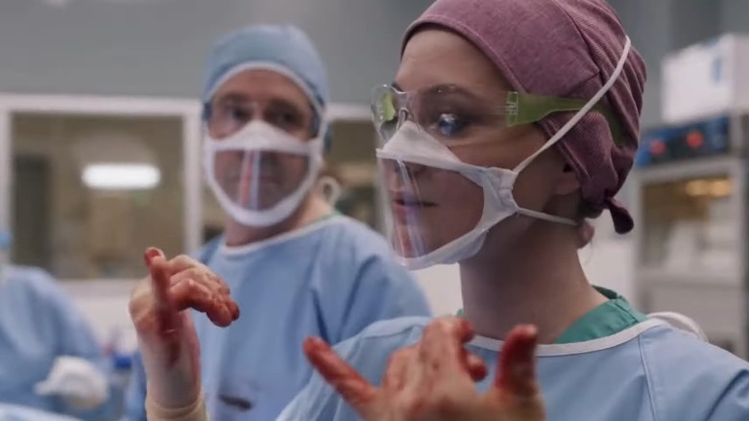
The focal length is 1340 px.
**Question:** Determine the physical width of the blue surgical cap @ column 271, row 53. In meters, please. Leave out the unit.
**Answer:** 0.15

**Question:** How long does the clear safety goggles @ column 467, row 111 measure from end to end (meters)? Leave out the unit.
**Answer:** 0.20

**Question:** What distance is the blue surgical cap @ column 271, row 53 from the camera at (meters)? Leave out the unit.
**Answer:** 1.73

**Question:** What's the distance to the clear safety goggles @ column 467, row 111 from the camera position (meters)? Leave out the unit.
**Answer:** 1.11

